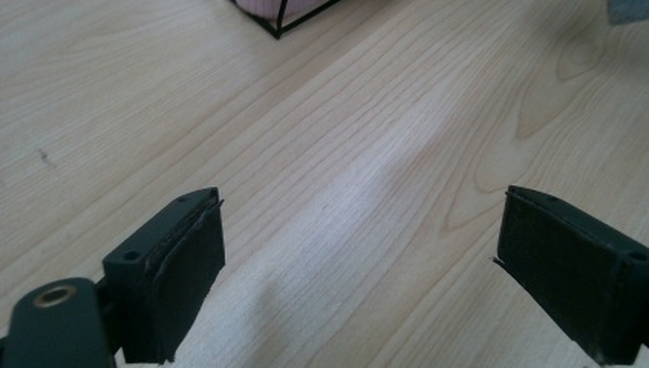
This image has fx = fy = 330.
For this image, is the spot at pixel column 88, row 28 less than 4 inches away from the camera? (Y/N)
N
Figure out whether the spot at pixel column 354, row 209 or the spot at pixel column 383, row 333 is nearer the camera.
Should be the spot at pixel column 383, row 333.
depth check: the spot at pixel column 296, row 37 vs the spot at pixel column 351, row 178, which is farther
The spot at pixel column 296, row 37 is more distant.
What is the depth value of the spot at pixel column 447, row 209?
6.3 inches.
